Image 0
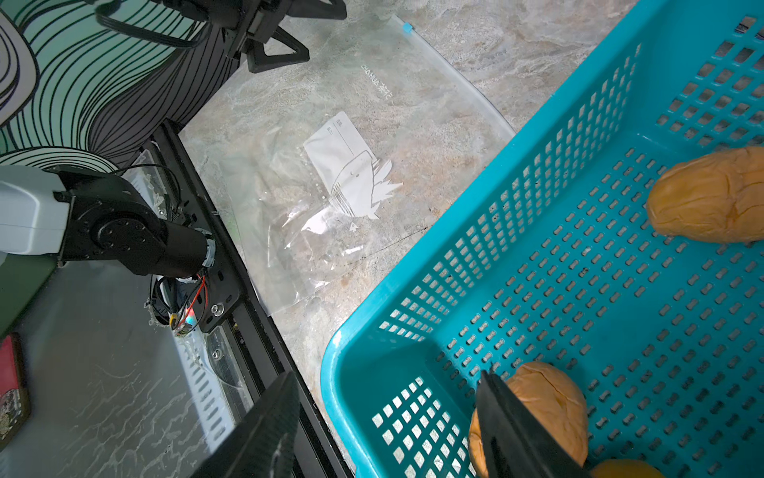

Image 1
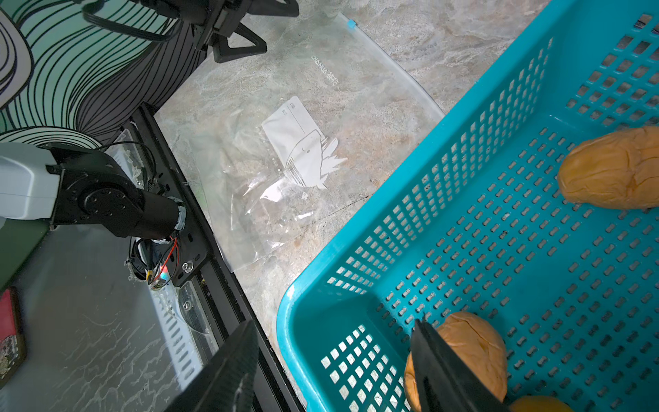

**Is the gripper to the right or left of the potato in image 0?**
Left

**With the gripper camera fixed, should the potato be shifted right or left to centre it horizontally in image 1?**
Left

